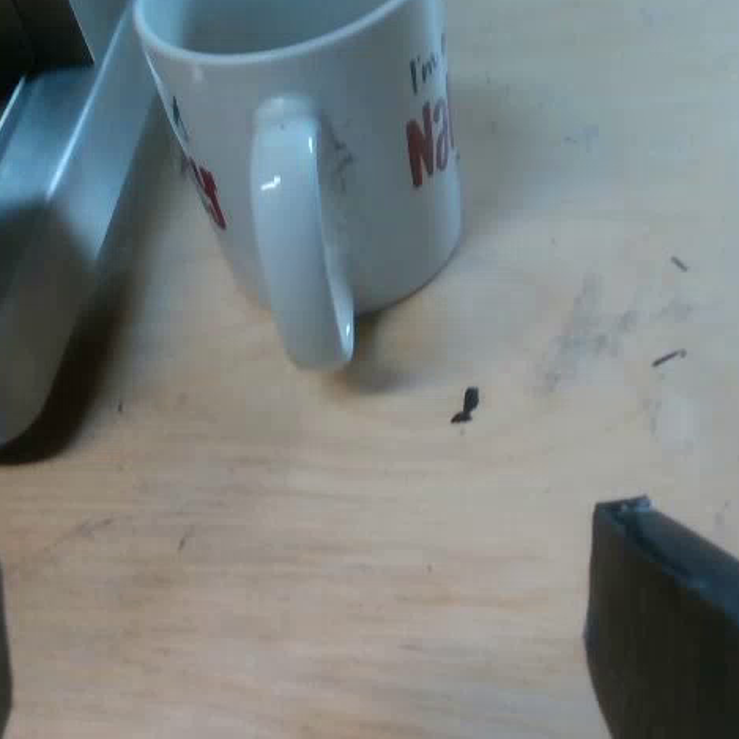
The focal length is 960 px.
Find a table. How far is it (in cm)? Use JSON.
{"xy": [238, 519], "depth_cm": 26.4}
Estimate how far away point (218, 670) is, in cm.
23.7
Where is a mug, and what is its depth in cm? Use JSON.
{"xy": [350, 155], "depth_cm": 25.4}
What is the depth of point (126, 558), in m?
0.264
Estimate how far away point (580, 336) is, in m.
0.280
